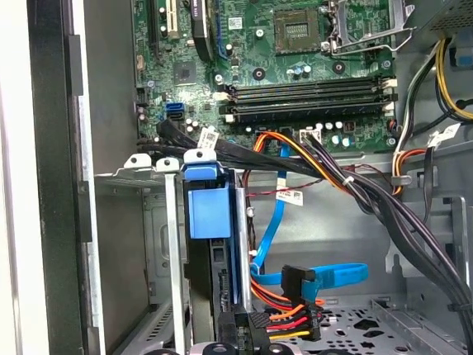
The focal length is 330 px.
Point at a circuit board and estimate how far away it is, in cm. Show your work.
Position in the image: (174, 76)
Edge pixels: (137, 76), (390, 76)
Size in the image = 390 - 137 = 253 px
Physical size ≈ 23.9 cm
Depth = focal length · physical size / size in the image = 330 · 23.9 / 253 = 31.2 cm
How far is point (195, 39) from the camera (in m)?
0.25
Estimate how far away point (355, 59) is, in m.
0.30
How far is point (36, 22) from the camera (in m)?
0.16
